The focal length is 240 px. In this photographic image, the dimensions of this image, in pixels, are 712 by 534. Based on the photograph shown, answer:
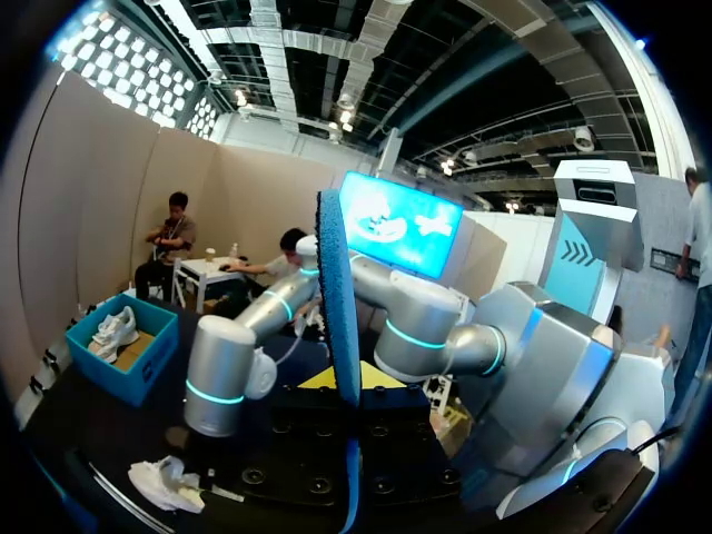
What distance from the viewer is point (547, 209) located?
5216 millimetres

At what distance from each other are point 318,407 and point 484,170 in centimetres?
793.8

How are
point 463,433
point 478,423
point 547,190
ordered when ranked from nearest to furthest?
point 478,423, point 463,433, point 547,190

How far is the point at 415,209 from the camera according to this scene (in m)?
1.84

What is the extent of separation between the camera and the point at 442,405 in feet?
6.24

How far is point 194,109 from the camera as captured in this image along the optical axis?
3957 mm

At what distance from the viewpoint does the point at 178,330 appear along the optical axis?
772mm

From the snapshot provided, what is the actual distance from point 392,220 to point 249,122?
6.78 metres

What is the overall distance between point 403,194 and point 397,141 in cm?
485.1

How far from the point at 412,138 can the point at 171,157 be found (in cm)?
608.4

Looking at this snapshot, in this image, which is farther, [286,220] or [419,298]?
[286,220]

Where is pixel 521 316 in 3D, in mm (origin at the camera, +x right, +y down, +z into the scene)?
(375, 99, 426)

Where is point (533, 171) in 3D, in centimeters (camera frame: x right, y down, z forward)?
(465.4, -261.7, 437.8)

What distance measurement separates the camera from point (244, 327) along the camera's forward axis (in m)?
0.33

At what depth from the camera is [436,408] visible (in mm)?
1874

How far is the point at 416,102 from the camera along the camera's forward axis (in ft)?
13.80

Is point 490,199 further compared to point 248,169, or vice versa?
point 490,199

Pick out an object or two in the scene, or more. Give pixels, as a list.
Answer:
- insole [338, 300]
